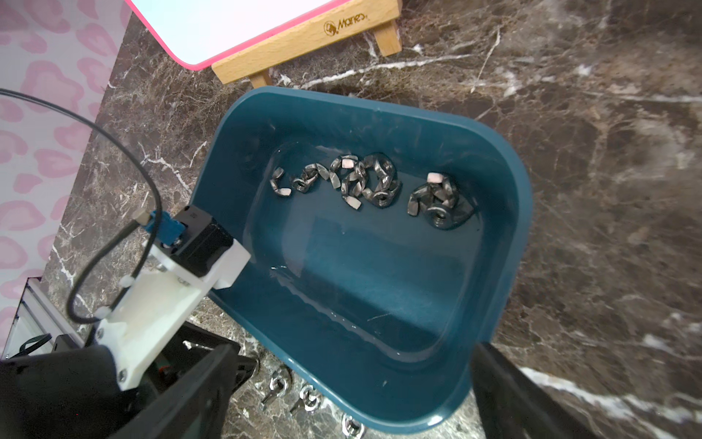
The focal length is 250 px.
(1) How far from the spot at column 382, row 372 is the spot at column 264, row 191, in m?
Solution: 0.195 meters
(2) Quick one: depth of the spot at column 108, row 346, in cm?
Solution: 13.4 centimeters
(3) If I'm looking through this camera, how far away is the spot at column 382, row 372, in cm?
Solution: 17.1 centimeters
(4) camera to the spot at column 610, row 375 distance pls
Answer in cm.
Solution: 14.2 centimeters
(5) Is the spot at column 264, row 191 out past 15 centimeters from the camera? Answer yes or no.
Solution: Yes
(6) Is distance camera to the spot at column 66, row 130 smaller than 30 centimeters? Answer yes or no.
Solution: No
